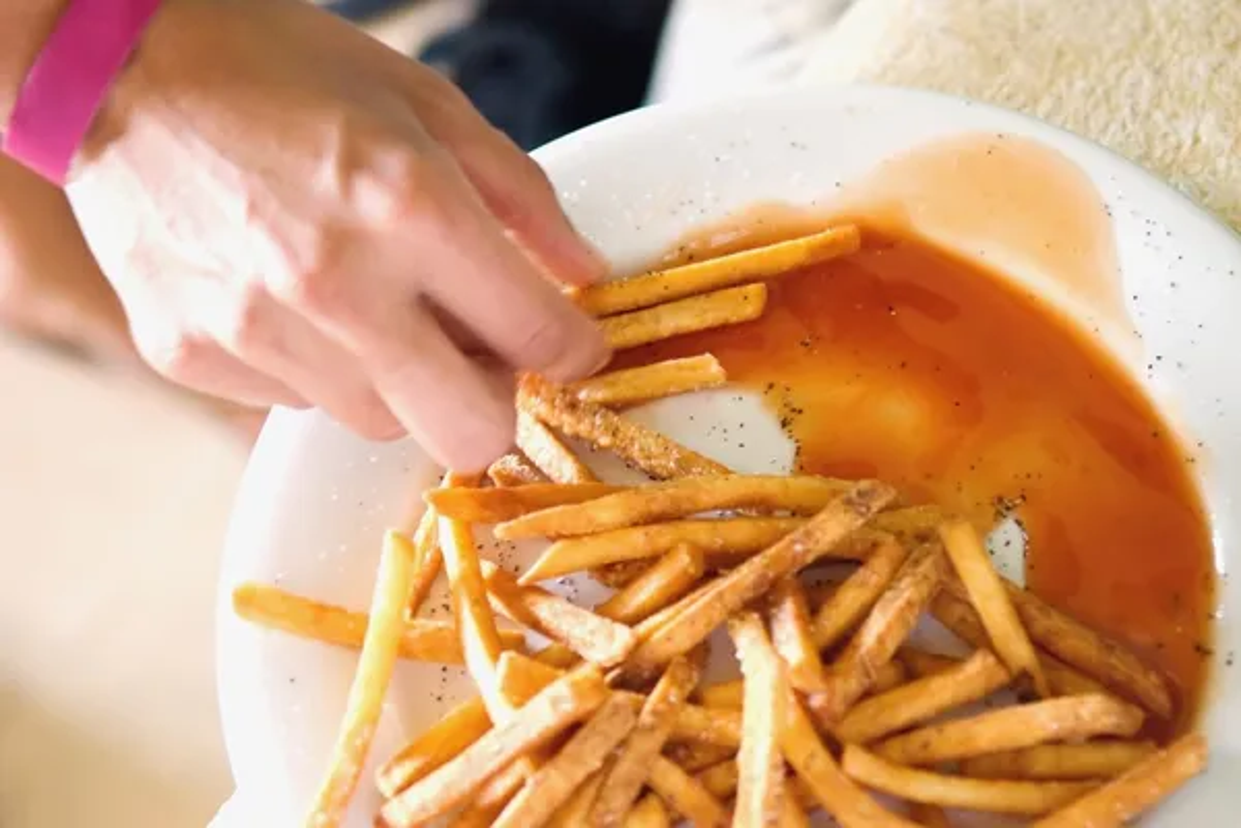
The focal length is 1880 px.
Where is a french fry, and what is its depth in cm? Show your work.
Pixel: (675, 504)
Edges: (497, 528), (849, 483)
Size in the image = sqrt((849 - 497)^2 + (528 - 483)^2) = 355 px
Real size ≈ 7.5 cm
Depth = focal length * real size / size in the image = 1880 * 7.5 / 355 = 39.7 cm
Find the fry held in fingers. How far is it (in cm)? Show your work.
Pixel: (718, 272)
Edges: (580, 305), (861, 237)
Size in the image = sqrt((861 - 580)^2 + (305 - 237)^2) = 289 px
Real size ≈ 6.9 cm
Depth = focal length * real size / size in the image = 1880 * 6.9 / 289 = 44.9 cm
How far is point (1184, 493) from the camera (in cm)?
41.5
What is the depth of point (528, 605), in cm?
40.2
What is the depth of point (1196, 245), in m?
0.430
